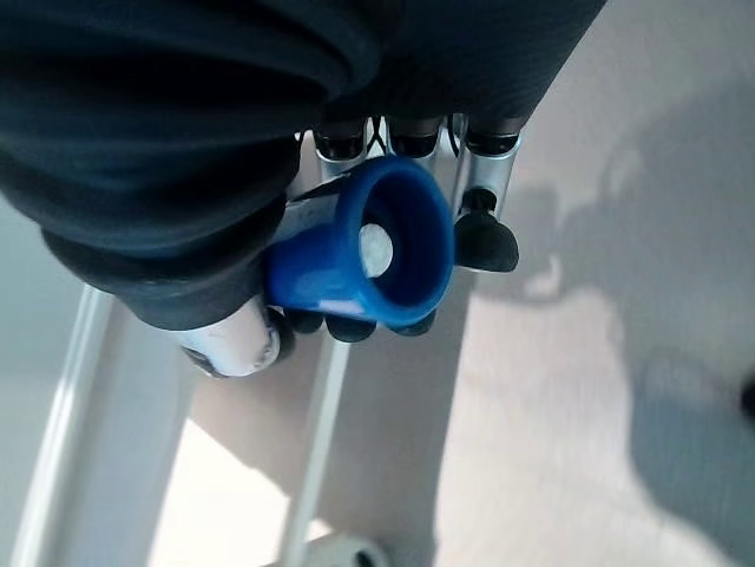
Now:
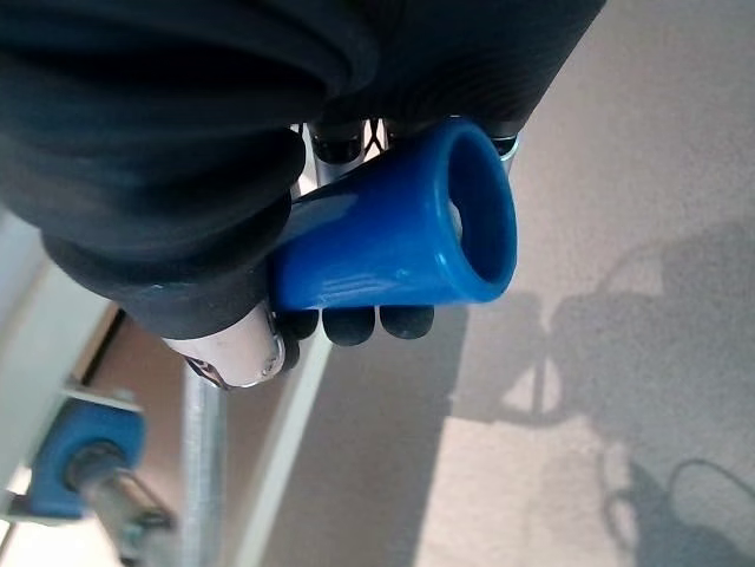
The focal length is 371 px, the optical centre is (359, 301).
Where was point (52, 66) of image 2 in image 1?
on the gripper
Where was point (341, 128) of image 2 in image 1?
on the gripper
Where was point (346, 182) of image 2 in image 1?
on the gripper
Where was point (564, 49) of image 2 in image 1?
on the gripper
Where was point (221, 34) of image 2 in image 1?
on the gripper
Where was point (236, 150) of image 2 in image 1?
on the gripper
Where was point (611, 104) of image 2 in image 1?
out of view
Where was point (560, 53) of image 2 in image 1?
on the gripper
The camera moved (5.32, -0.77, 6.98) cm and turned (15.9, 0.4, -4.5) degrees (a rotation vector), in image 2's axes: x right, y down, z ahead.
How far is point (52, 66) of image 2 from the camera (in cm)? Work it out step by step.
Same point in image 1: it moves with the camera, so can't triangulate
Depth by eye ≈ 3.8 cm
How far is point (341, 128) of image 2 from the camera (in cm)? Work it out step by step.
Same point in image 1: it moves with the camera, so can't triangulate
Depth by eye ≈ 11.9 cm
